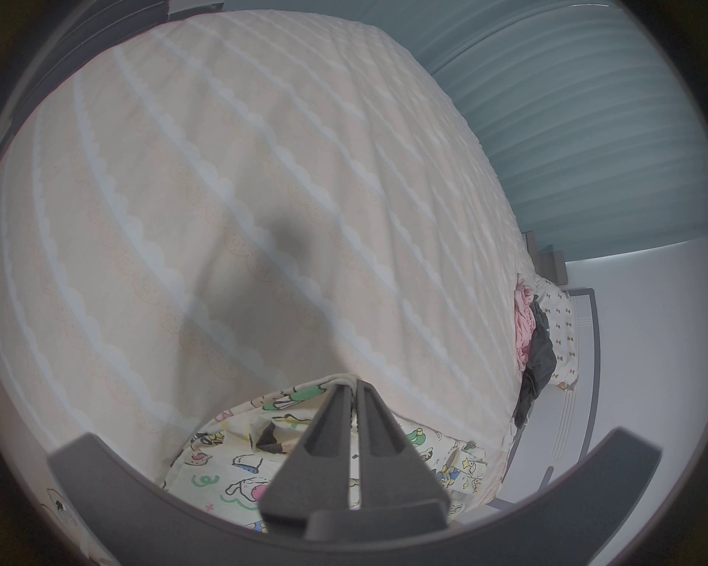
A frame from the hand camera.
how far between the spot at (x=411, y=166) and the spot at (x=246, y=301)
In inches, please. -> 12.5 inches
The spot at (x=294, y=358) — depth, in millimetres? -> 155 millimetres
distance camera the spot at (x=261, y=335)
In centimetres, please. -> 14.2 centimetres
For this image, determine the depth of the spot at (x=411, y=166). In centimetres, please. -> 28.7 centimetres
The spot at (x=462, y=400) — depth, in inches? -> 12.1 inches
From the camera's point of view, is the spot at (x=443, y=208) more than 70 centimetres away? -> No
